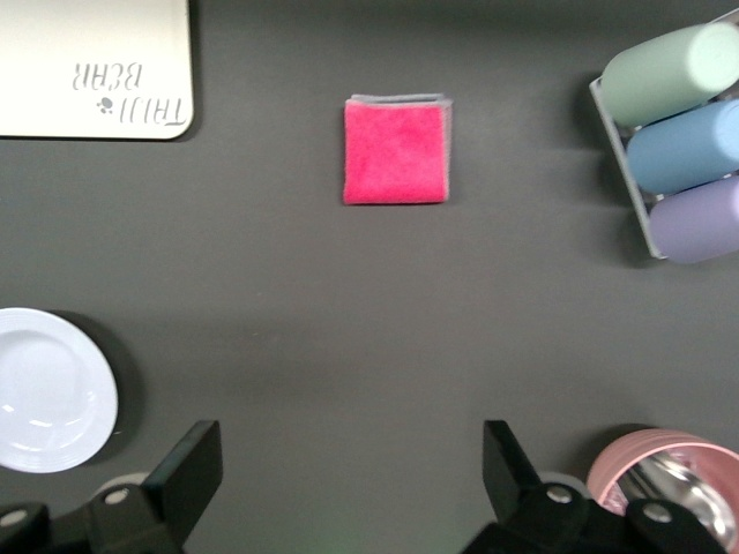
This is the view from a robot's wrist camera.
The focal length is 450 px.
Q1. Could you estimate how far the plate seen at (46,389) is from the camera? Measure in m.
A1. 0.594 m

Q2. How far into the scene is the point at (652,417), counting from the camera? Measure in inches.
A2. 22.7 in

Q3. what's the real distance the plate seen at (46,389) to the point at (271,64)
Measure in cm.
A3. 51.7 cm

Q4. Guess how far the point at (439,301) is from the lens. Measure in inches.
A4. 22.0 in

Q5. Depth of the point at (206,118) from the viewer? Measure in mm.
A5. 528 mm

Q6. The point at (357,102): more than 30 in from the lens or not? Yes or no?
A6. no

